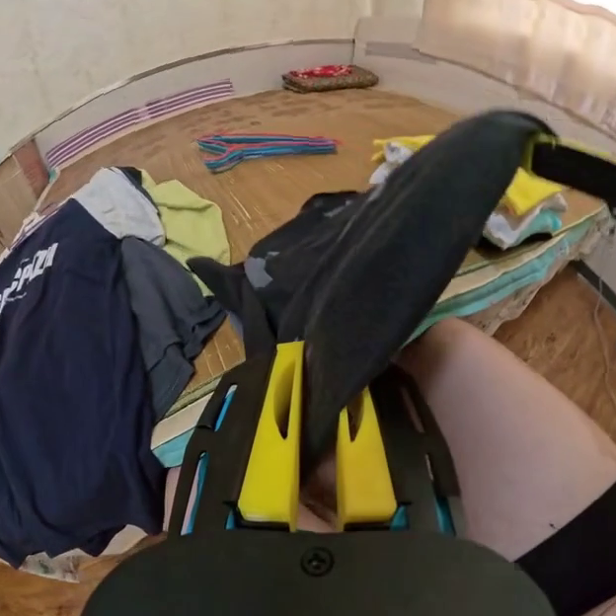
Taking depth into account, what's the distance between the spot at pixel column 97, row 276 and the spot at pixel column 515, row 524? Give it in mm. Reply in plain English.
About 568 mm apart.
Camera-wise, the spot at pixel column 495, row 500 or the spot at pixel column 502, row 283, which is closer? Reply in plain English.
The spot at pixel column 495, row 500 is closest.
closer one? the spot at pixel column 221, row 504 / the spot at pixel column 130, row 146
Reply in plain English.
Going with the spot at pixel column 221, row 504.
Who is nearer to the camera, the spot at pixel column 515, row 524 or the spot at pixel column 374, row 494? Reply in plain English.
The spot at pixel column 374, row 494 is the nearer one.
From the spot at pixel column 374, row 494, how far is the spot at pixel column 495, row 500? Give it in mm. Reply in plain English.
I get 207 mm.
what depth is the spot at pixel column 97, row 276 at
Give it in mm. Reply in plain English.
Estimated at 346 mm.
